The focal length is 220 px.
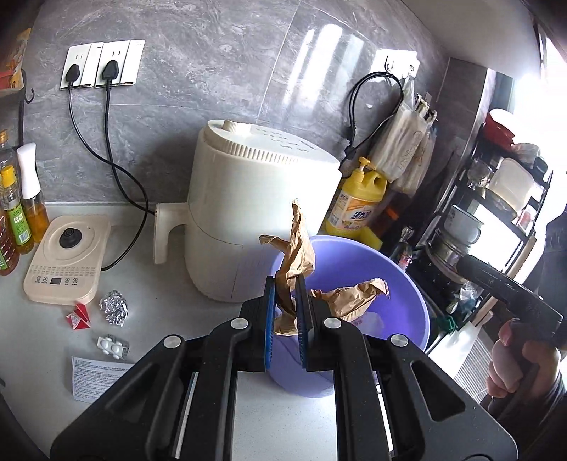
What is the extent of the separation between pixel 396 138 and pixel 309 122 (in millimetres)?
249

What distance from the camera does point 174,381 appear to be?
0.163ft

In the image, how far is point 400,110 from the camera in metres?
0.459

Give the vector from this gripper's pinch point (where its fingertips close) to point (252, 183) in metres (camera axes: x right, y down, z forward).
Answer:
(-0.032, -0.082, 0.099)

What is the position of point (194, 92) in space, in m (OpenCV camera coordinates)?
(-0.162, -0.249, 0.321)

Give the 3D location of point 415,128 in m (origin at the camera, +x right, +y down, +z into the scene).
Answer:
(0.365, -0.271, 0.472)

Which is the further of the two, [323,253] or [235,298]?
[235,298]

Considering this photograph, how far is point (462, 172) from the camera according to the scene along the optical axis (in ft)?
1.536

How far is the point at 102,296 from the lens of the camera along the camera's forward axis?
0.249m

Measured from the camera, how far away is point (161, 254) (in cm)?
32.0

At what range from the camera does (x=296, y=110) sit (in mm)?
425

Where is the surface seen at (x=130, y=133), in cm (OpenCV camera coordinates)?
(-28.8, -17.8, 31.0)

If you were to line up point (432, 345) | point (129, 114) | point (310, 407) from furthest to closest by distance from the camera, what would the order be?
point (432, 345) → point (129, 114) → point (310, 407)

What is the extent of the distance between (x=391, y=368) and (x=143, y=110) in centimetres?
46.1

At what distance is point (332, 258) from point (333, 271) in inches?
0.89

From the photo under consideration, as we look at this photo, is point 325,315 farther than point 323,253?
No

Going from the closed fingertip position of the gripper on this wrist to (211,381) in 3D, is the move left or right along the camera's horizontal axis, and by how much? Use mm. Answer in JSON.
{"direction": "left", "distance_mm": 20}

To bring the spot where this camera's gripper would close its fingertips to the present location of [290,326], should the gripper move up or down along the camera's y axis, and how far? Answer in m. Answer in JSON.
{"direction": "down", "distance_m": 0.030}

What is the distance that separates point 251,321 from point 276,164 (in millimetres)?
178

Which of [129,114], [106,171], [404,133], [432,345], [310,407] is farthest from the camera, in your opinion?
[404,133]

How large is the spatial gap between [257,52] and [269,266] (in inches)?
15.36

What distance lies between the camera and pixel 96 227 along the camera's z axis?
0.321 metres

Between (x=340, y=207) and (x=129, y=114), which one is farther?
(x=340, y=207)

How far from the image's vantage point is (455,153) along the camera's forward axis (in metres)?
0.512

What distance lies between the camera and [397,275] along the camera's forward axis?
26.1 cm

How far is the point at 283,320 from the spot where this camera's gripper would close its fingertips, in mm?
25

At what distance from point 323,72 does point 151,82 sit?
35.3 cm
